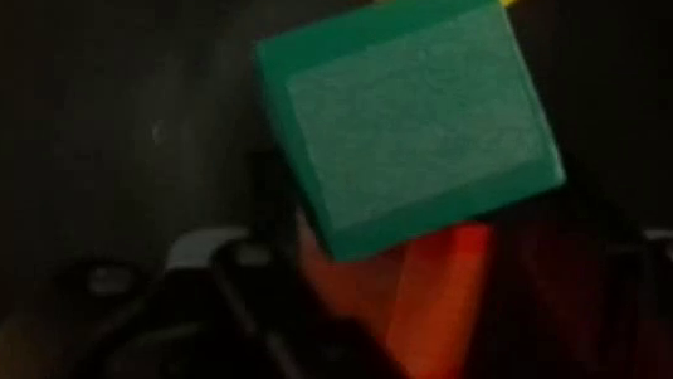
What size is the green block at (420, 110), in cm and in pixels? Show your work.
Physical size ~ 4.0 cm
Edges: (288, 158), (526, 72)
Size in the image = sqrt((526 - 288)**2 + (158 - 72)**2) = 253 px
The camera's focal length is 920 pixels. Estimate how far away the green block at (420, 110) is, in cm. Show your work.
Depth = focal length * physical size / size in the image = 920 * 4.0 / 253 = 14.5 cm
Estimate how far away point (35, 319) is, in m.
0.11
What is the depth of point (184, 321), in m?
0.12
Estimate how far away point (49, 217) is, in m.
0.17
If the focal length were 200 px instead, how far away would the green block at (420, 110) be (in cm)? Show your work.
Depth = focal length * physical size / size in the image = 200 * 4.0 / 253 = 3.2 cm
